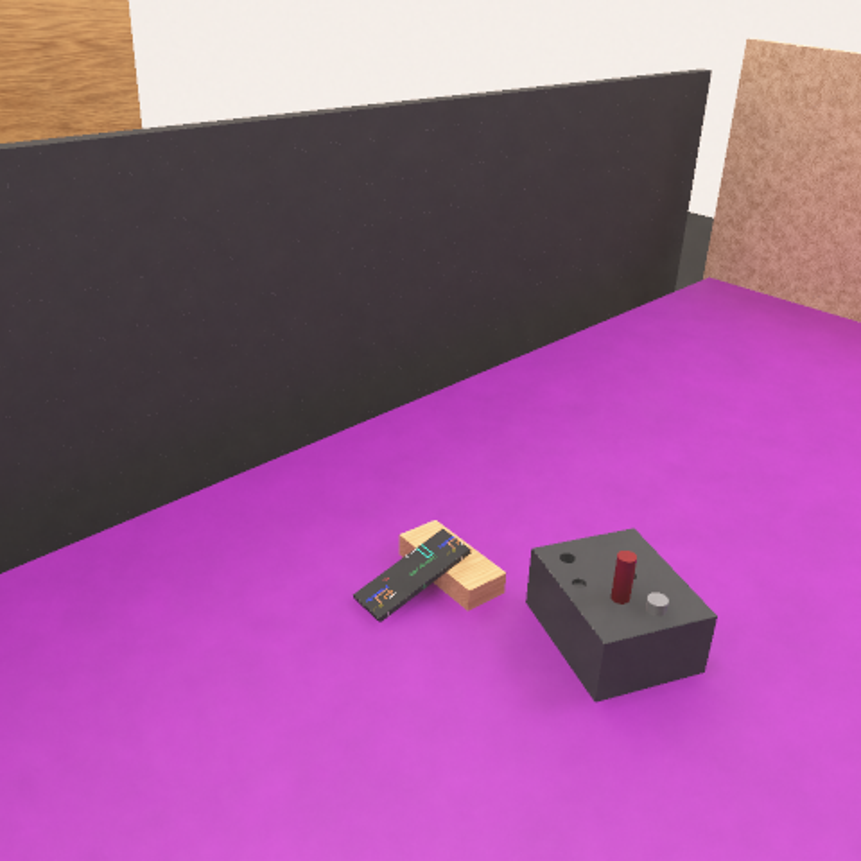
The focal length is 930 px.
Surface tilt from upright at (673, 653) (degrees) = 0°
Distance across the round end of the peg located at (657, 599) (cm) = 1.7 cm
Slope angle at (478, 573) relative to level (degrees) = 1°
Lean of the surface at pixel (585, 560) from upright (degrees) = 89°
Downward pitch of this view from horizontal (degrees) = 28°
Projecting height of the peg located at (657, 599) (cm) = 1.0 cm
